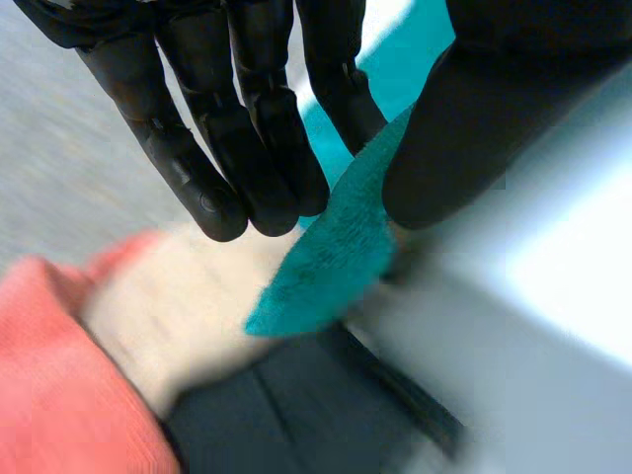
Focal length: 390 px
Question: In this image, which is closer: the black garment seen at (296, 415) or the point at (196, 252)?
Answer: black garment seen at (296, 415)

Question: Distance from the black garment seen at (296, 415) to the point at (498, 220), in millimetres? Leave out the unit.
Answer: 153

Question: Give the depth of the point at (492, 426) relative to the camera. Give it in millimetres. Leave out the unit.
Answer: 172

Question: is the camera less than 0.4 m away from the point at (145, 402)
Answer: yes

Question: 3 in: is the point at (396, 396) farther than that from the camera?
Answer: yes

